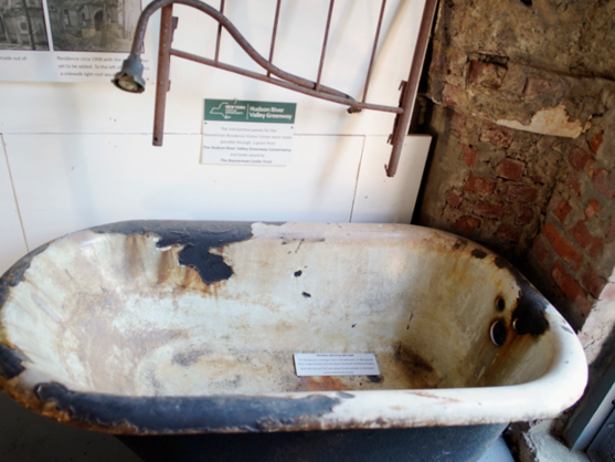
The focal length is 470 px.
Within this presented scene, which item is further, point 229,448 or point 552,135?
point 552,135

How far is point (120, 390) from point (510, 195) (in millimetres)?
1451

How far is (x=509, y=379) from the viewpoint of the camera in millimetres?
1339

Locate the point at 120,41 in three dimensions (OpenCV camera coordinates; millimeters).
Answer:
(-548, -557, 1418)

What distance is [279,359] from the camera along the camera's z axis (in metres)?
1.68

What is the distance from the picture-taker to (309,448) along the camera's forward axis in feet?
3.64

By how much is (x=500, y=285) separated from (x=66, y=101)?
149 centimetres

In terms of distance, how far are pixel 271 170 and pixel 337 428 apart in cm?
100

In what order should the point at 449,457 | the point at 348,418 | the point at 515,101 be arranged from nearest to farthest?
the point at 348,418 → the point at 449,457 → the point at 515,101

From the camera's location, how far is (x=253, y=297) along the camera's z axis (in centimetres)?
168

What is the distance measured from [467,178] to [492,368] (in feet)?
2.21

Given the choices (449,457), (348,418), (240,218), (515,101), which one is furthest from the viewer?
(240,218)

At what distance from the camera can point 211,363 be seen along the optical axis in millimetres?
1643

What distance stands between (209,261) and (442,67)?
1.03 meters

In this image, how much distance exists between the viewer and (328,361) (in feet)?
5.50

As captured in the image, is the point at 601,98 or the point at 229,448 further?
the point at 601,98

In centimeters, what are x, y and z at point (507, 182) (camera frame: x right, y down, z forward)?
(72, -17, 166)

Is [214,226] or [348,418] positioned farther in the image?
[214,226]

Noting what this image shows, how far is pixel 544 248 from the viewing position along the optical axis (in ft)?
5.27

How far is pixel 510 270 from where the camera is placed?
1.49 meters

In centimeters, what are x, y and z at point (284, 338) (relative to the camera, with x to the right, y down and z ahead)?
(-8, 40, 172)

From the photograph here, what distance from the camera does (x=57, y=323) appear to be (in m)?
1.29

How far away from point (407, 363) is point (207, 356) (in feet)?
2.39
